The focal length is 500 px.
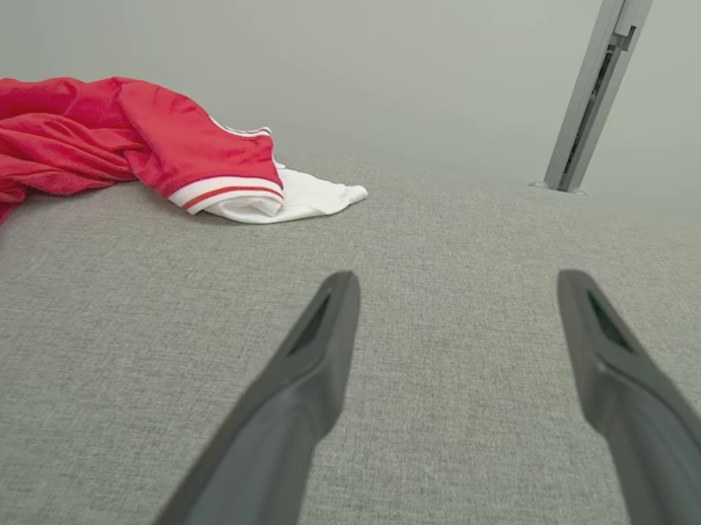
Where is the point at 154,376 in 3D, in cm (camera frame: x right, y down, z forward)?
(-8.0, 4.8, 23.2)

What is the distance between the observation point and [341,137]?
0.819 meters

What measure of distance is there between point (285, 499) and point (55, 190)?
32.6cm

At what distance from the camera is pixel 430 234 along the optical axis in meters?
0.344

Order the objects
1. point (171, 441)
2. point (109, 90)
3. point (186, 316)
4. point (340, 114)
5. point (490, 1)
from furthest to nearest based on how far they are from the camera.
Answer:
point (340, 114)
point (490, 1)
point (109, 90)
point (186, 316)
point (171, 441)

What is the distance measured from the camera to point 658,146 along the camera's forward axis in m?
0.732

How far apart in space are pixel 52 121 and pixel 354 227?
8.08 inches

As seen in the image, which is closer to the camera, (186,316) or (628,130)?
(186,316)

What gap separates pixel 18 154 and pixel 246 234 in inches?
5.86

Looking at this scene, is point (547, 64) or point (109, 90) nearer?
point (109, 90)

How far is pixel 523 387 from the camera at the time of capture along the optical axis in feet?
0.752

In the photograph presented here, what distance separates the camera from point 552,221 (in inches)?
15.09

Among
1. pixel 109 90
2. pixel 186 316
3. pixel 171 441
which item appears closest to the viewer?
pixel 171 441

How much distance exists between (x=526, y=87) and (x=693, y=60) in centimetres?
26.1

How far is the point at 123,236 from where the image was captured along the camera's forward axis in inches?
12.50

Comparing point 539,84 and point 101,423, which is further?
point 539,84

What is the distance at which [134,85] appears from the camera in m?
0.410

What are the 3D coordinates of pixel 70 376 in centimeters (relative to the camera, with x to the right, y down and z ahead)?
(-11.2, 4.6, 23.2)

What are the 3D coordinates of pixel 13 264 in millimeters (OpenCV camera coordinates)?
(-169, 0, 294)

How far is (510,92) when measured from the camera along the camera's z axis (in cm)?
73.1

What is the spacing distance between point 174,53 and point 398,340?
0.698 meters

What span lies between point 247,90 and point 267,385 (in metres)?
0.790

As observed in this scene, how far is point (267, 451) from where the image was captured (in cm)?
7.2
